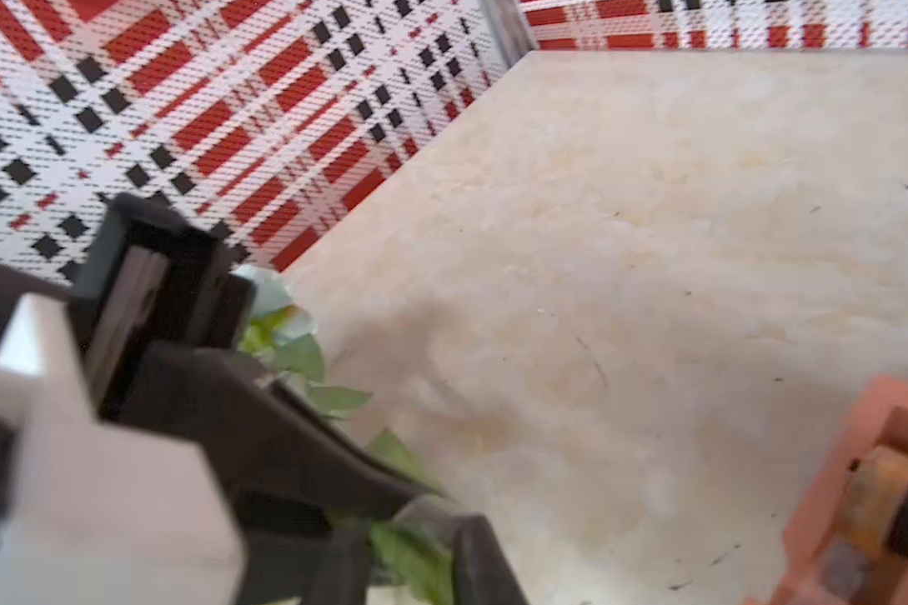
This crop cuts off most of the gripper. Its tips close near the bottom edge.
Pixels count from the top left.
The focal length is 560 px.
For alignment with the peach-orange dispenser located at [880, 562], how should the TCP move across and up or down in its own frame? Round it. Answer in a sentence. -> To center the peach-orange dispenser located at [880, 562] on the tool axis, the gripper moves 17 cm right and 9 cm down.
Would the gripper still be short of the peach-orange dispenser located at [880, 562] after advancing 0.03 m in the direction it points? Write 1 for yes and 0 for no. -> 1
